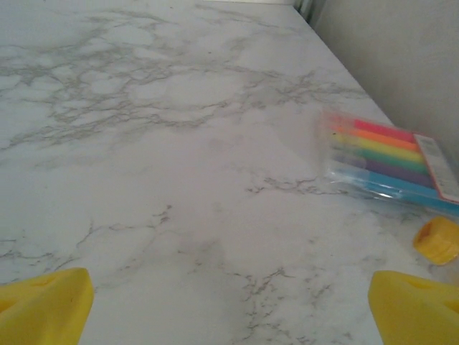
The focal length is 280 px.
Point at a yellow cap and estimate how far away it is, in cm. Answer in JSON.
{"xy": [436, 239], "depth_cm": 19.3}
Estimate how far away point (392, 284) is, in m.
0.08
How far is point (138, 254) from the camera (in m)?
0.19
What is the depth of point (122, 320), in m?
0.16
